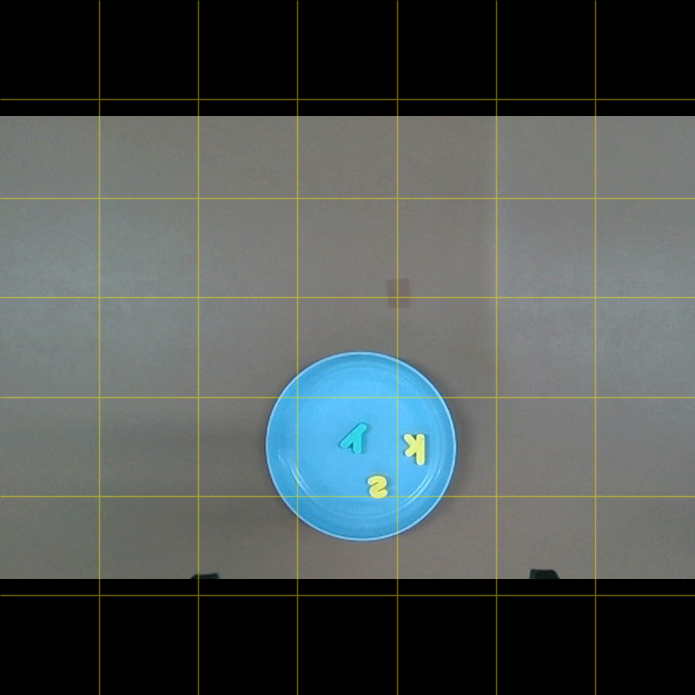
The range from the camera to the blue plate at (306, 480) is 0.561 m.
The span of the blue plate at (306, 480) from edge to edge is 0.200 m.
